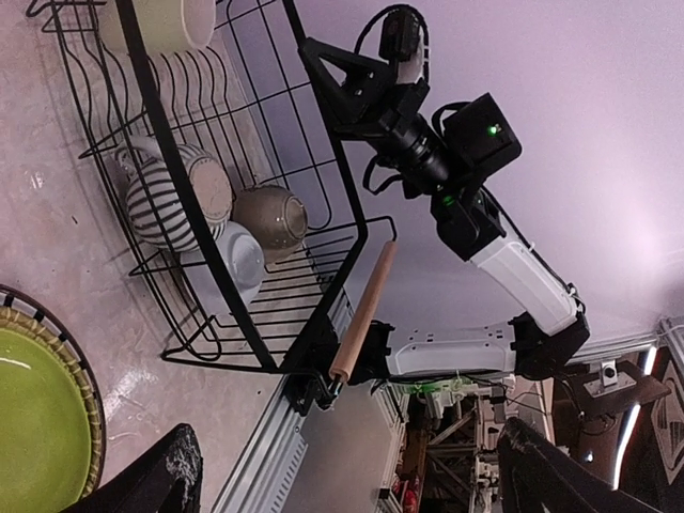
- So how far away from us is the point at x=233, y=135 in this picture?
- I'd estimate 53.4 cm.
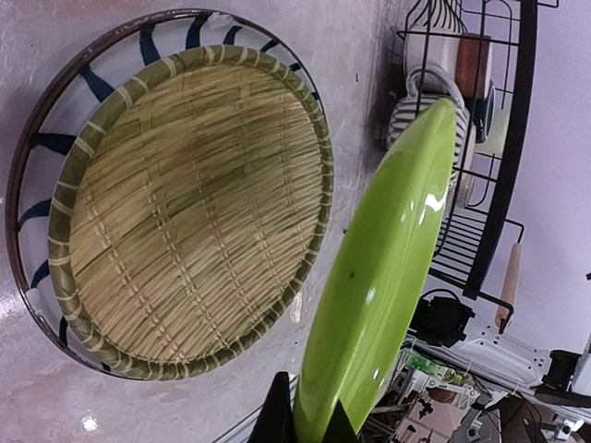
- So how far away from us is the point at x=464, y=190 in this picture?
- I'd estimate 43.5 cm.
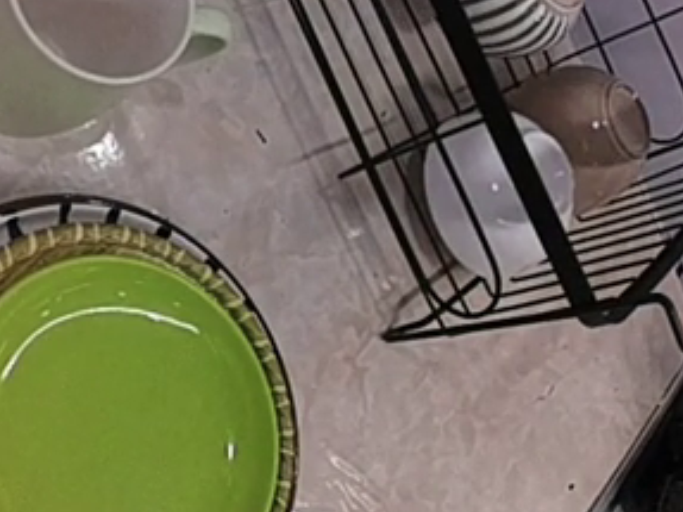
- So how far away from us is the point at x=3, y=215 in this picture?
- I'd estimate 33.4 cm.
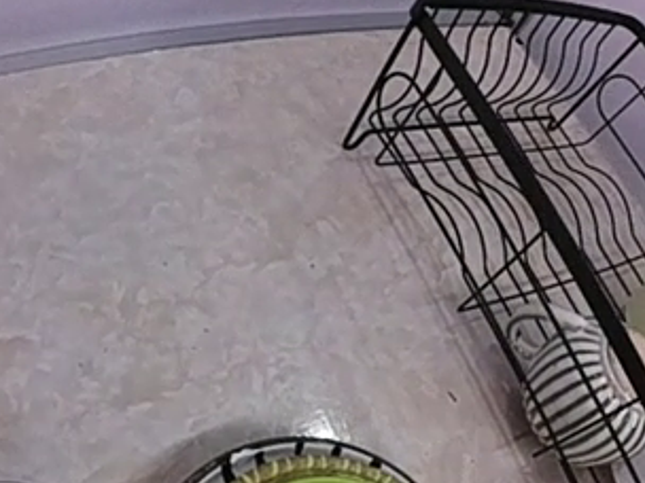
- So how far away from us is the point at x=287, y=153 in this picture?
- I'd estimate 59.1 cm.
